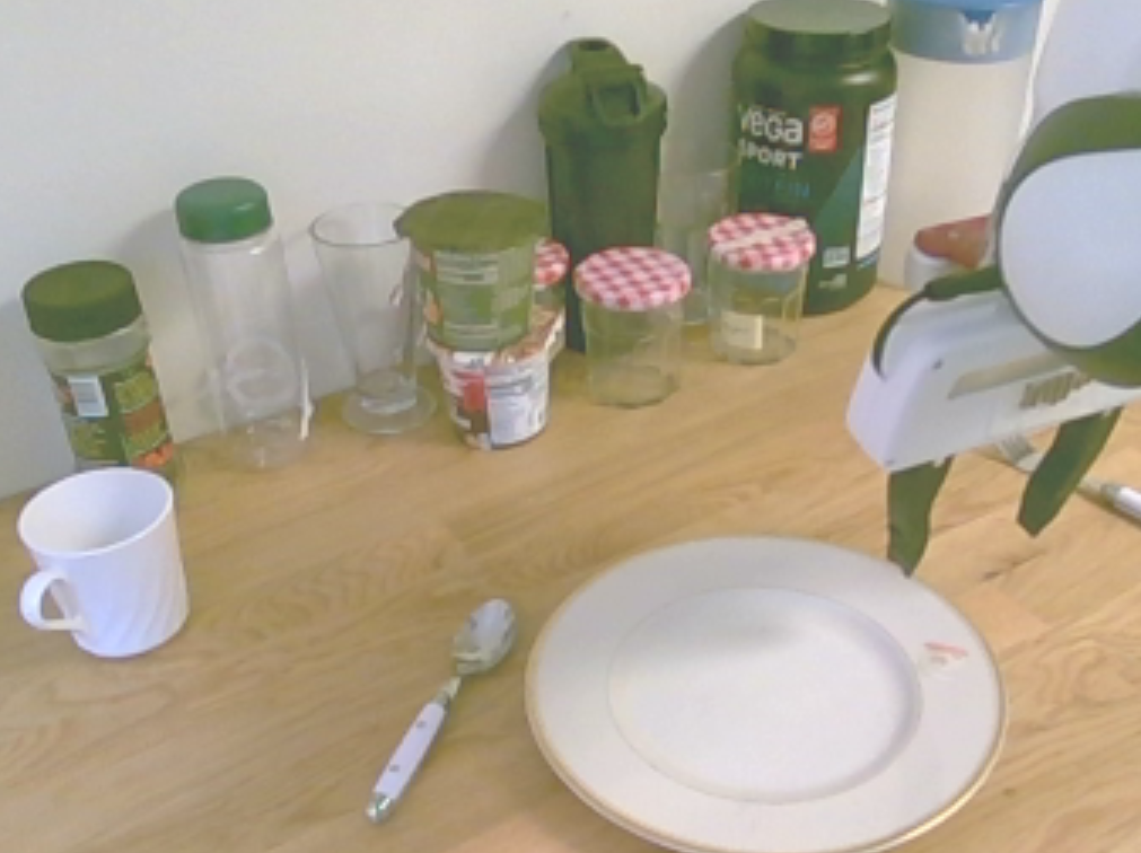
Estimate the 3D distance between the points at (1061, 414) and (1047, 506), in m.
0.089
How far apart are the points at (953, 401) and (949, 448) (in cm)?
3.2
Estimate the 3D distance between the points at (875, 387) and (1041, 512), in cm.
18.2
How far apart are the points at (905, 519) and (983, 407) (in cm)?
8.8
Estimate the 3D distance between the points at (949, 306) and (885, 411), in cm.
5.4
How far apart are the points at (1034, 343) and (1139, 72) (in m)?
0.135
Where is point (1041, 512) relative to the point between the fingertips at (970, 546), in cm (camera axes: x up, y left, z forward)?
1.9, -3.9, 0.0
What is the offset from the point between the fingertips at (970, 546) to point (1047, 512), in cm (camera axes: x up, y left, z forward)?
1.9, -4.1, -0.6
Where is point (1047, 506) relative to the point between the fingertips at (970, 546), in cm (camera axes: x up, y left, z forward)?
2.2, -4.1, -0.7
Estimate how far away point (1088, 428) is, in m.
0.691
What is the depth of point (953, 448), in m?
0.641
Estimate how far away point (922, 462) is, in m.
0.650
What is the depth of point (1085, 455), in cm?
70.7
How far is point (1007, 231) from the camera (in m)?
0.587
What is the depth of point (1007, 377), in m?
0.624
